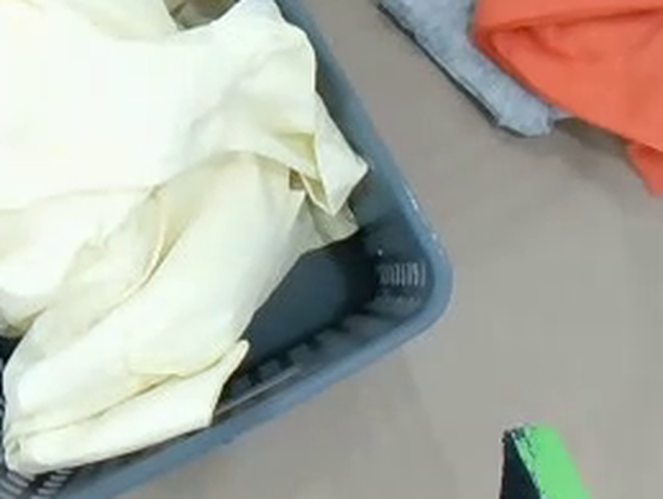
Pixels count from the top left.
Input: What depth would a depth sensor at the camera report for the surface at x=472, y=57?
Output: Measured from the camera, the surface at x=472, y=57 is 498 millimeters away.
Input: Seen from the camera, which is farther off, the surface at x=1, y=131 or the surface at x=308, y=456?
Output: Of the surface at x=1, y=131 and the surface at x=308, y=456, the one sitting further away is the surface at x=308, y=456.
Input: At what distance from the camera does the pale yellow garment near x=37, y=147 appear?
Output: The camera's distance to the pale yellow garment near x=37, y=147 comes out to 337 millimeters.
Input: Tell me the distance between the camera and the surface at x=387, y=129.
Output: In camera coordinates, the surface at x=387, y=129 has a depth of 509 millimeters.
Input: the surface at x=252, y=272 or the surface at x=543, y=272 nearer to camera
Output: The surface at x=252, y=272 and the surface at x=543, y=272 differ in depth, and the closer of them is the surface at x=252, y=272.
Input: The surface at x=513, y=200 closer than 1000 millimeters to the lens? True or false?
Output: True
